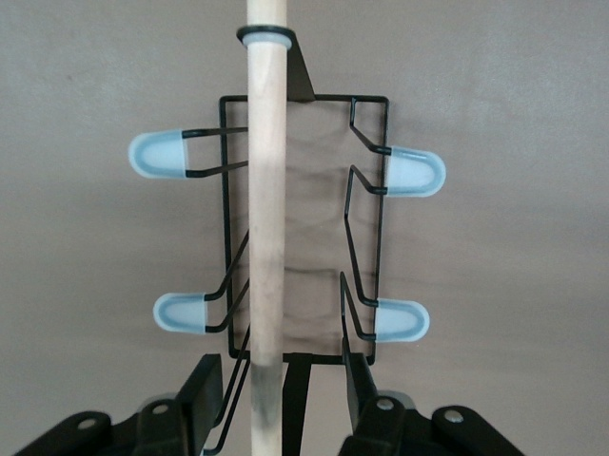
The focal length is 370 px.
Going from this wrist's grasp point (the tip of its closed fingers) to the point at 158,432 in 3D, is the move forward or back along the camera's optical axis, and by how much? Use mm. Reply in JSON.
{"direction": "back", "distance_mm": 64}

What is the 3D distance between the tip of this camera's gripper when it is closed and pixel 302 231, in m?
0.162

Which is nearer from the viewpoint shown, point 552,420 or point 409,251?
point 409,251

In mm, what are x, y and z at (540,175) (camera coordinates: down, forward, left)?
(-45, 289, -184)

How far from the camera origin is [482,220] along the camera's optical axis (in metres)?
0.300

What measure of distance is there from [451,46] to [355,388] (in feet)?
0.843

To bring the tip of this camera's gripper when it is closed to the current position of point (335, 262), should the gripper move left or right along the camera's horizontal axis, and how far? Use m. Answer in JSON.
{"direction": "right", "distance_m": 0.034}

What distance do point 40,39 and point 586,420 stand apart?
572 mm

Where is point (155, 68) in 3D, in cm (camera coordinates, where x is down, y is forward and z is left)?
(-13.0, 29.1, 12.1)

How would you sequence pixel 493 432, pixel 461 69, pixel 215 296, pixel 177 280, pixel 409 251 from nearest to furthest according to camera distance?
pixel 493 432
pixel 215 296
pixel 461 69
pixel 409 251
pixel 177 280

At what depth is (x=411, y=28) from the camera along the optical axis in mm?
271

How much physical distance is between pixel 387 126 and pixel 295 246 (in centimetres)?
12.3

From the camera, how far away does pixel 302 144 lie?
11.67 inches

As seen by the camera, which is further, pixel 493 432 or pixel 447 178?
pixel 447 178

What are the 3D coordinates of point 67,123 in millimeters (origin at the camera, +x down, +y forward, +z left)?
(-91, 306, 201)

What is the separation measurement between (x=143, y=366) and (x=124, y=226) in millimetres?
139

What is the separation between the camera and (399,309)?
0.166 meters

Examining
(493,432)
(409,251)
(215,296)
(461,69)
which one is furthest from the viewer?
(409,251)

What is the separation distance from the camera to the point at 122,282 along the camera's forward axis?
337 mm

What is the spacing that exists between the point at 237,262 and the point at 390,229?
134mm

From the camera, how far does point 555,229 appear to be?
298 millimetres

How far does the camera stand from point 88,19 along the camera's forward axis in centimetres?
28.5

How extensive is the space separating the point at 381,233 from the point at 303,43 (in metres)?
0.161

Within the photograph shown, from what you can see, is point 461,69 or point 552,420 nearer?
point 461,69

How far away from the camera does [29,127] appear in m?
0.309

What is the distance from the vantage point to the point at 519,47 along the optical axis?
0.269 metres

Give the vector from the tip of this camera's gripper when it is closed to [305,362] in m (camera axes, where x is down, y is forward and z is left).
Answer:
(0.054, 0.164, -0.009)
